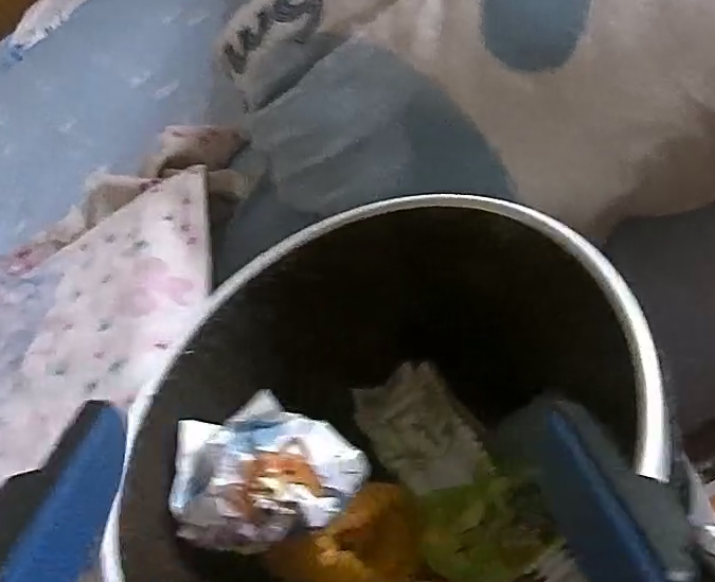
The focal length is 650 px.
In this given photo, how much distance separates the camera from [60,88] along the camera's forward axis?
1167 mm

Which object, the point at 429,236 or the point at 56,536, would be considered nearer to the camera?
the point at 56,536

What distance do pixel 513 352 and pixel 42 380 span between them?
26.4cm

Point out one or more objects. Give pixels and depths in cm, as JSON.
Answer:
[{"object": "round metal-rimmed black bin", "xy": [632, 325], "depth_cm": 17.4}]

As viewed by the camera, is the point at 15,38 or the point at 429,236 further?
the point at 15,38

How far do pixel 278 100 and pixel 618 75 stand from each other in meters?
0.208

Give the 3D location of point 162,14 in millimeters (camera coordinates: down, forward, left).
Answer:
(-518, 1115, 367)

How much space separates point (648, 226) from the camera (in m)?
0.336

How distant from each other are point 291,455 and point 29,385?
0.679 feet

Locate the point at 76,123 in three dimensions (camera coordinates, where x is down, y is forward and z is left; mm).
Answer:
(-263, 952, 449)

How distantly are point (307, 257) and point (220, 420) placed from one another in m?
0.082

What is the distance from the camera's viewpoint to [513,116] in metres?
0.275

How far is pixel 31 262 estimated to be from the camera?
584 mm

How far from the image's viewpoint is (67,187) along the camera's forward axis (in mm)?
781

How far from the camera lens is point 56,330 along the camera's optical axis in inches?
14.99

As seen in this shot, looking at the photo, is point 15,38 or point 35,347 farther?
point 15,38

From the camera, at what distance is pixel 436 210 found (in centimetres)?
25.0

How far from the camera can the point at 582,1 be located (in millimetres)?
260
